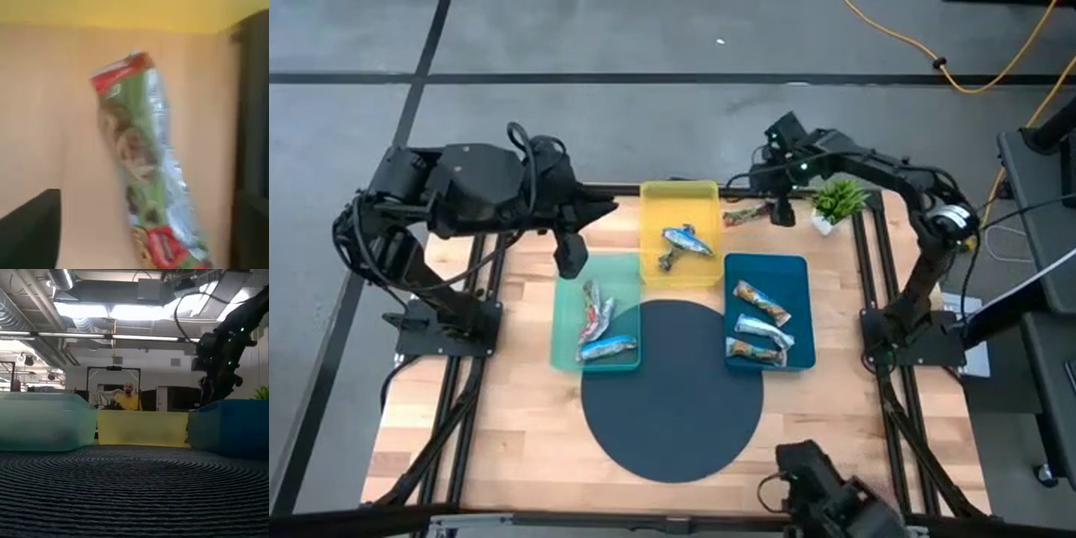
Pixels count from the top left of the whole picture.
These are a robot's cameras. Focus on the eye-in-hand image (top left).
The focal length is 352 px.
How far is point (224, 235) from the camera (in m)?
0.20
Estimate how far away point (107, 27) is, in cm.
19.9
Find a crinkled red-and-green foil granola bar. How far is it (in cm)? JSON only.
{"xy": [150, 206], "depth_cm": 17.8}
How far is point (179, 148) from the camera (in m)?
0.20
